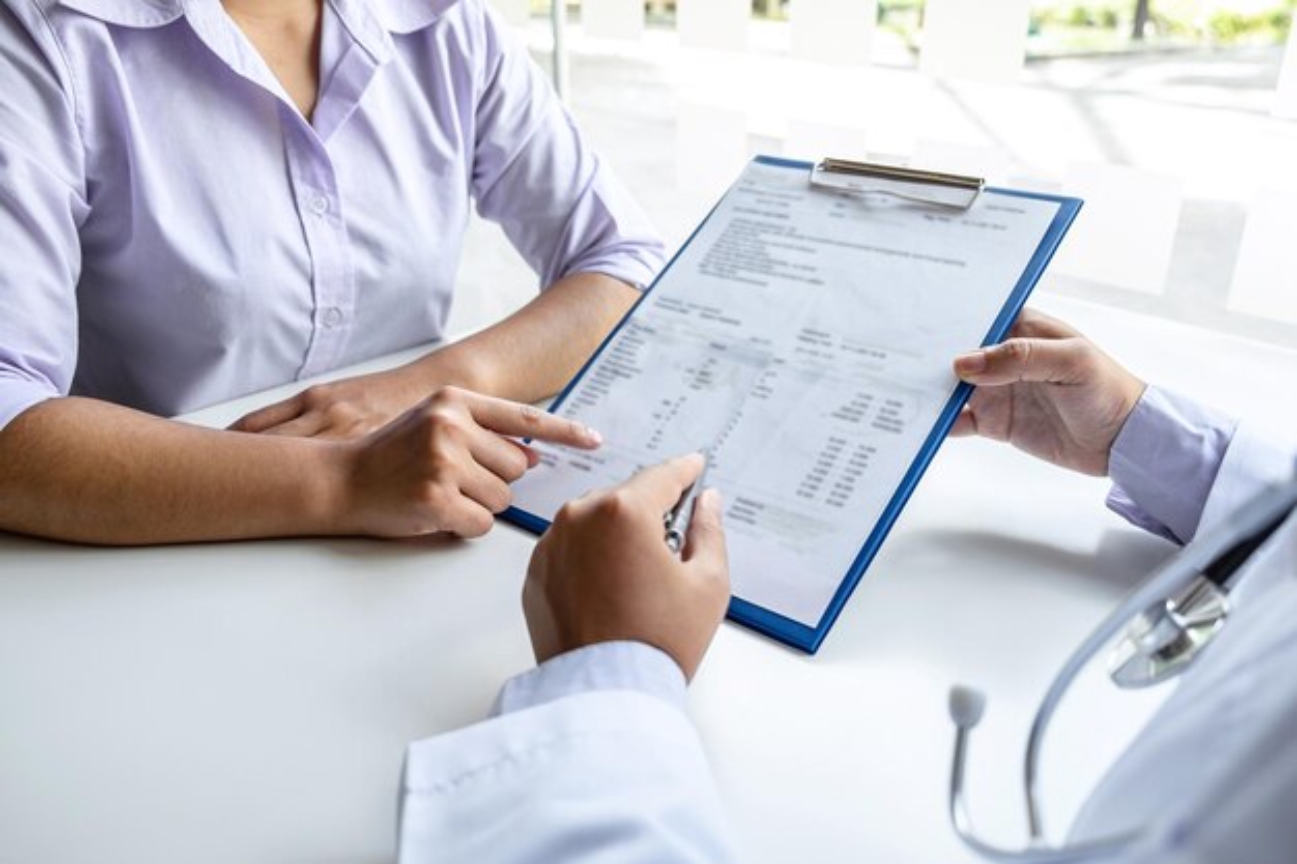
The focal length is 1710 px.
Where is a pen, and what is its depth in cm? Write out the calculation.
Position in the image: (684, 510)
Opposite edges: (668, 548), (705, 454)
Size in the image = sqrt((705 - 668)^2 + (548 - 454)^2) = 101 px
Real size ≈ 5.5 cm
Distance from the camera = focal length * real size / size in the image = 1710 * 5.5 / 101 = 93.1 cm
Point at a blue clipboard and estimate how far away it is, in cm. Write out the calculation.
Position in the image: (918, 463)
Opposite edges: (728, 616), (1072, 197)
Size in the image = sqrt((1072 - 728)^2 + (616 - 197)^2) = 542 px
Real size ≈ 30.0 cm
Distance from the camera = focal length * real size / size in the image = 1710 * 30.0 / 542 = 94.6 cm
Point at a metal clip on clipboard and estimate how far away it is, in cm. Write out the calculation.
Position in the image: (898, 183)
Opposite edges: (811, 170), (981, 193)
Size in the image = sqrt((981 - 811)^2 + (193 - 170)^2) = 172 px
Real size ≈ 11.2 cm
Distance from the camera = focal length * real size / size in the image = 1710 * 11.2 / 172 = 111.3 cm
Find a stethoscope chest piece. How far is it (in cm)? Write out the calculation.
Position in the image: (1169, 635)
Opposite edges: (1113, 682), (1223, 591)
Size in the image = sqrt((1223 - 1113)^2 + (682 - 591)^2) = 143 px
Real size ≈ 5.9 cm
Distance from the camera = focal length * real size / size in the image = 1710 * 5.9 / 143 = 70.6 cm
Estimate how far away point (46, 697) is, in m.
0.890
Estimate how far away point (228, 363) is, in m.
1.255
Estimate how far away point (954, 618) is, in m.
0.963
